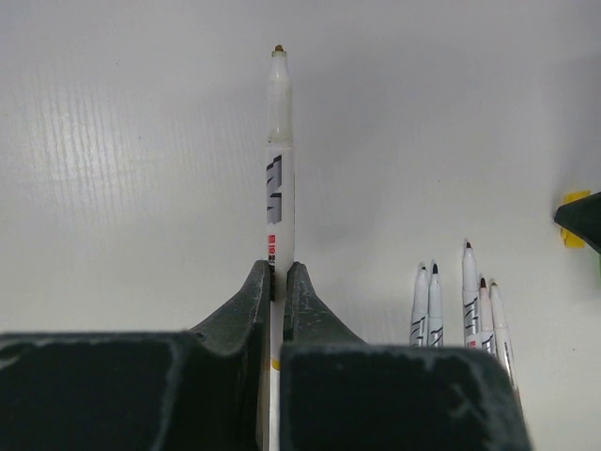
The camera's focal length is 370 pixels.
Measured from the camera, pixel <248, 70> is 23.3 centimetres away.
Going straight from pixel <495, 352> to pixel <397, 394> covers 26.4 centimetres.
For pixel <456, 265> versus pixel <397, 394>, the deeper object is pixel <456, 265>.
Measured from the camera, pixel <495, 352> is 25.2 centimetres away.
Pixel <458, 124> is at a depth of 25.3 centimetres.
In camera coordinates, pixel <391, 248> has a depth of 24.6 centimetres.
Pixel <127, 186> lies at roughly 22.3 centimetres from the camera.
